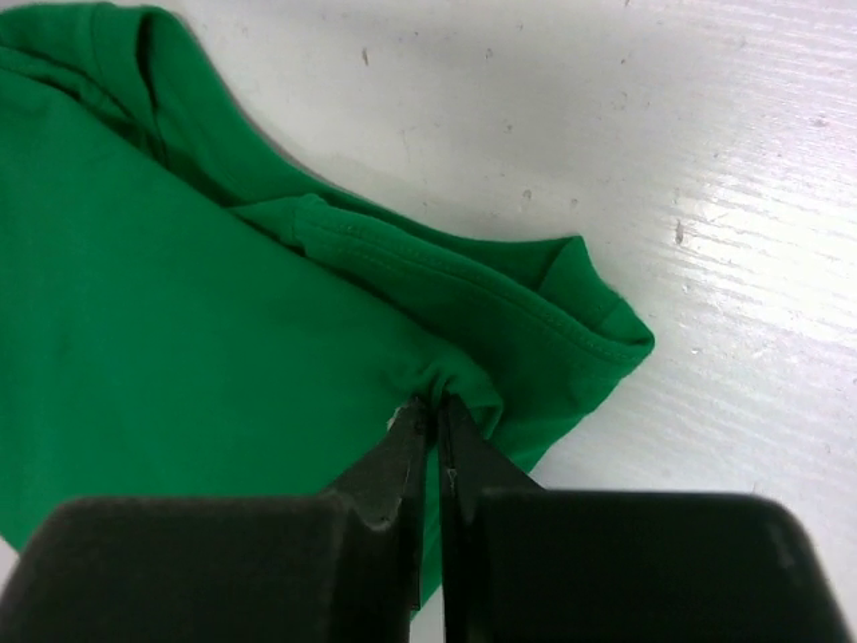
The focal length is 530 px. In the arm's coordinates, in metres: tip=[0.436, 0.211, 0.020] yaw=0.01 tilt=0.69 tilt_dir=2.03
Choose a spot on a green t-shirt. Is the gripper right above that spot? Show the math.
Green t-shirt: pixel (221, 322)
Where the gripper would land: (456, 379)
Offset right in the image ≈ -0.079 m
Offset up in the image ≈ 0.018 m
Image right, in the arm's axes = (cos(yaw), sin(yaw)) = (cos(0.01), sin(0.01)) = (1.000, 0.010)
Image up, in the arm's axes = (-sin(yaw), cos(yaw)) = (-0.010, 1.000)
Move = offset right × image right + offset up × image up = -0.079 × (1.000, 0.010) + 0.018 × (-0.010, 1.000) = (-0.079, 0.017) m
Target = tip + move = (0.436, 0.211) + (-0.079, 0.017) = (0.357, 0.228) m
Distance to move = √((-0.079)² + 0.017²) = 0.081 m
Lined up (within 0.02 m)? 0.081 ≥ 0.02, so no
